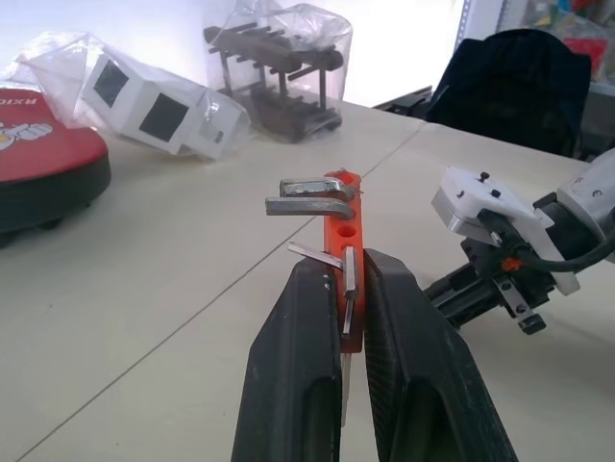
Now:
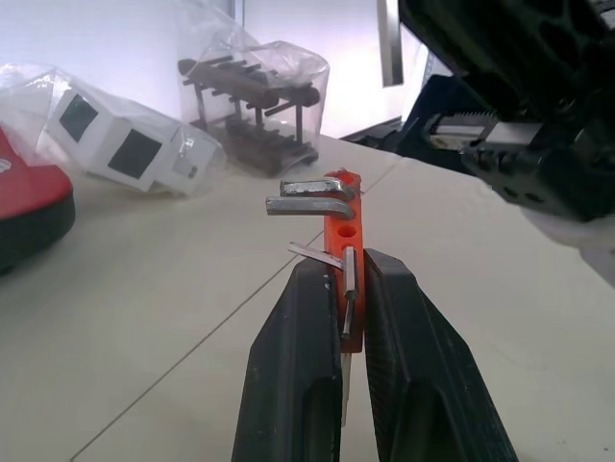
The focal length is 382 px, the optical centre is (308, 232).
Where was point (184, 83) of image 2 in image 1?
[209, 51]
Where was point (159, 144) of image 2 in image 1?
[186, 108]
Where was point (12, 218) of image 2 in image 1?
[55, 175]
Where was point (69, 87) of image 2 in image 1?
[102, 51]
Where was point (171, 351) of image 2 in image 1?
[199, 296]
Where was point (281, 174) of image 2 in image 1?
[304, 140]
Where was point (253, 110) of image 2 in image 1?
[276, 75]
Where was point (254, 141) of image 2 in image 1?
[278, 107]
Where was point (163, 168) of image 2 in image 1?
[191, 132]
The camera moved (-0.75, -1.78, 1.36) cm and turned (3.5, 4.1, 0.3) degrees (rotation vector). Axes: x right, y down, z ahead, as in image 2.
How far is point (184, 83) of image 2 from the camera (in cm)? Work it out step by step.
Same point in image 1: (209, 51)
Lens distortion: small
With the camera's turn undone = (209, 51) rotated by (-3.5, -4.1, -0.3) degrees = (181, 76)
Parallax in y = 76 − 83 = -7 px, too small to triangulate
Depth by eye ≈ 54.6 cm
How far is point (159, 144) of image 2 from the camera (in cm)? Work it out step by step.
Same point in image 1: (186, 108)
Lens distortion: small
With the camera's turn undone = (186, 108) rotated by (-3.5, -4.1, -0.3) degrees = (157, 131)
Parallax in y = 131 − 144 = -13 px
Pixels from centre = 131 − 232 = -101 px
Depth = (focal length × move down − pixels from centre × move ahead) ÷ parallax = (382 × (-1.78) − (-101) × 1.36) ÷ (-13) = (-679.96 − (-137.36)) ÷ (-13) = -542.6 ÷ (-13) = 41.7 cm
